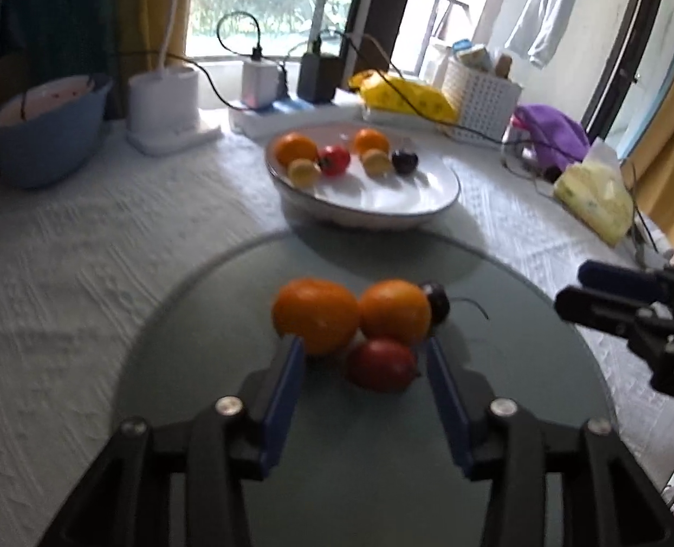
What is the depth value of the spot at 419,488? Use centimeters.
Roughly 13.0 cm.
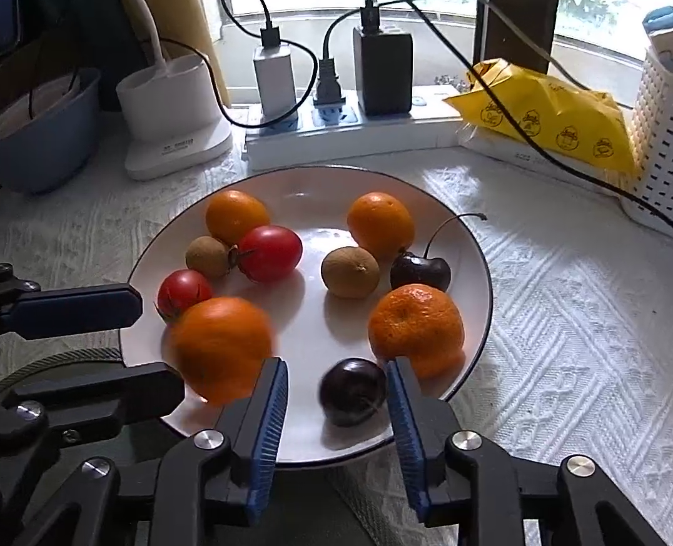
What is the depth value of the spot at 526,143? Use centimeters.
Roughly 24.4 cm.
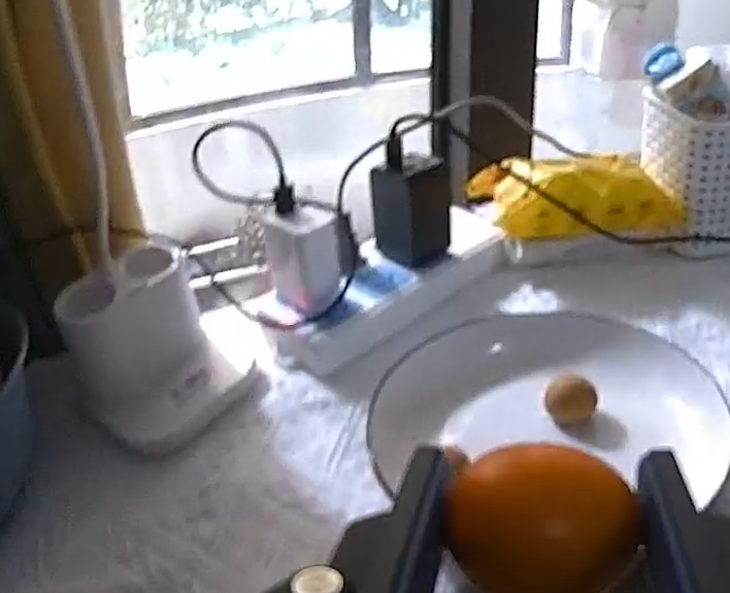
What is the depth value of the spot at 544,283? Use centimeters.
Roughly 43.9 cm.
